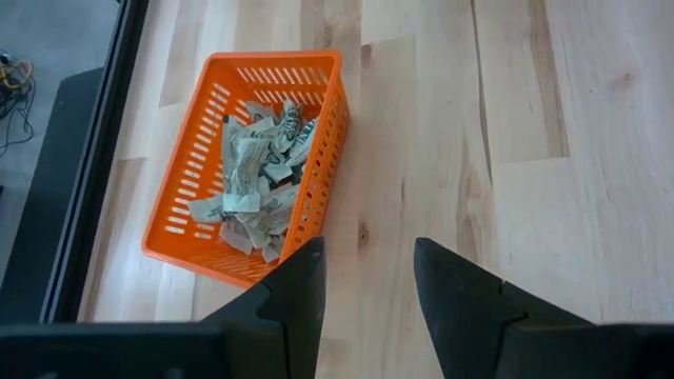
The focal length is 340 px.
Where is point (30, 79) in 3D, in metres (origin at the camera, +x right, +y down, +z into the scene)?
(-2.022, -0.741, 2.205)

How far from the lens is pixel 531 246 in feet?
0.63

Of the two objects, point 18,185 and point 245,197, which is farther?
point 18,185

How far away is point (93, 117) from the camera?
0.35m

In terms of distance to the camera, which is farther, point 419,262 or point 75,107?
point 75,107

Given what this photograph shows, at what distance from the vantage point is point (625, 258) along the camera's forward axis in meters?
0.18

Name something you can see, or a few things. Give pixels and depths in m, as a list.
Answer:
- basket [190, 158]: 0.248 m

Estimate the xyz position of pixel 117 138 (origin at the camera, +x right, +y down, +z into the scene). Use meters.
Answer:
(-0.235, -0.058, 0.358)

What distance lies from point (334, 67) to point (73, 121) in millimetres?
2245

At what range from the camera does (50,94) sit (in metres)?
2.07

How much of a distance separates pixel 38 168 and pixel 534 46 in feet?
8.03

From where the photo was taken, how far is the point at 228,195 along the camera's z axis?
0.23 metres

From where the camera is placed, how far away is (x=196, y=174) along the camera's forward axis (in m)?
0.25

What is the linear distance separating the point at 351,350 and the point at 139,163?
0.27m

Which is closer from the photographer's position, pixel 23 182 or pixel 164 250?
pixel 164 250

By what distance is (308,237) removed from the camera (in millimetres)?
220

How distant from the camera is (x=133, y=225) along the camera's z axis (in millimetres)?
316

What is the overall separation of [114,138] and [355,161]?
27.3 centimetres
